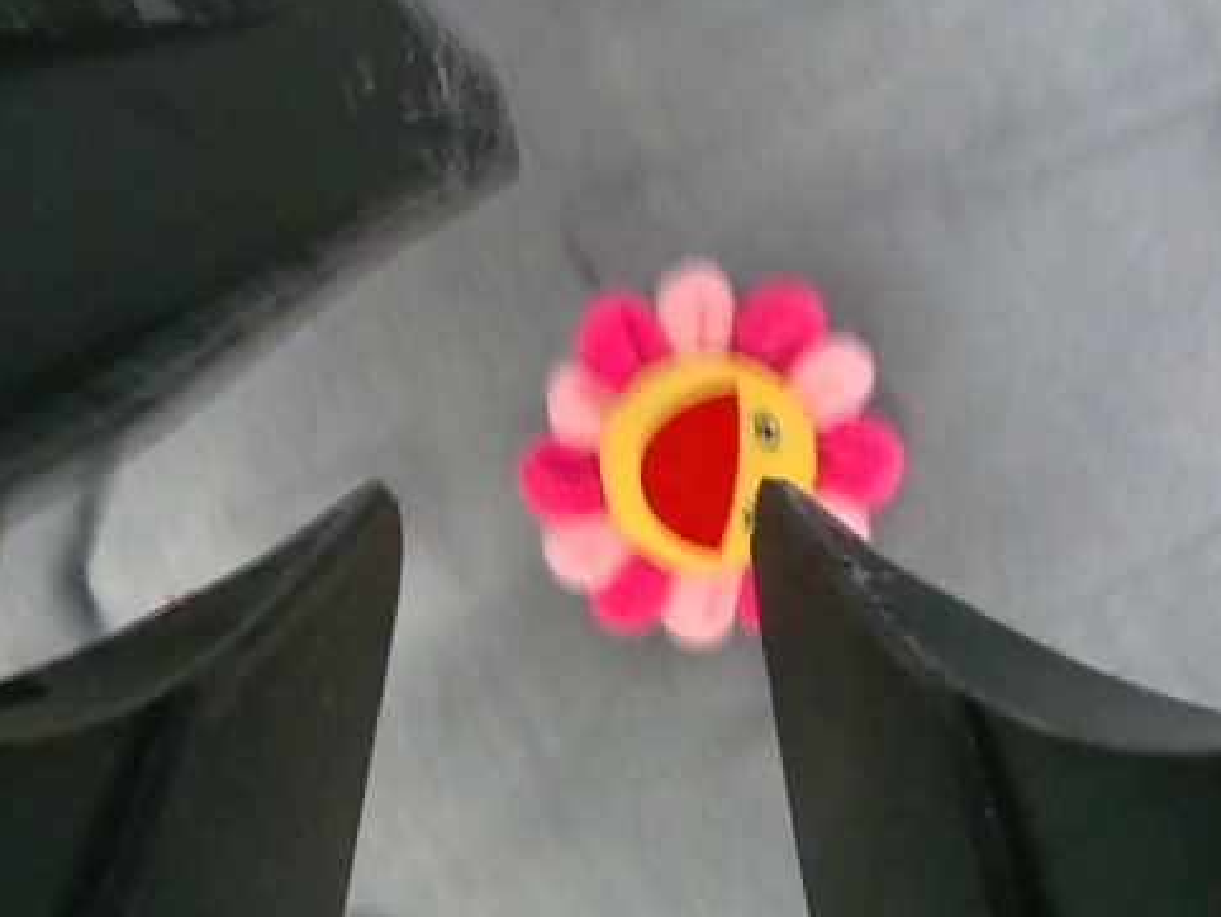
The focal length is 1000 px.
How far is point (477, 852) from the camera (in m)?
0.199
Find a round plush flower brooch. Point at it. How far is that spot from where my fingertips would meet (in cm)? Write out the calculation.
Where the fingertips would meet: pixel (575, 495), depth ≈ 14.9 cm
Round plush flower brooch: pixel (697, 396), depth ≈ 18.0 cm
Ahead = object depth - fingertip depth = 18.0 - 14.9 = 3.1 cm
Right of the fingertips ≈ 2.1 cm
Down from the fingertips ≈ -1.4 cm
Distance = √(ahead² + right² + down²) = √(3.1² + 2.1² + (-1.4)²) = 4.0 cm
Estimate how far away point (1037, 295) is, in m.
0.188
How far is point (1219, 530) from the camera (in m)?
0.182
